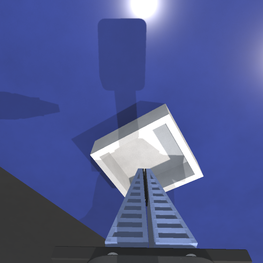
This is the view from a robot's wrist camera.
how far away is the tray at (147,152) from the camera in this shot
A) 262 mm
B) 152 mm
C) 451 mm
A)
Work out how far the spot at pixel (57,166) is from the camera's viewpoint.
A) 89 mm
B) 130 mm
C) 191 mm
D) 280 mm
D)
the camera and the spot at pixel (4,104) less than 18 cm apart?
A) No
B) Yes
A)
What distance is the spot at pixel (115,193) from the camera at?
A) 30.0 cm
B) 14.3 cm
A)
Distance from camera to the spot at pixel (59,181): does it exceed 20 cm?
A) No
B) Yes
B)
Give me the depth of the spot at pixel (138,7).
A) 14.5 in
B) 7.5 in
B)
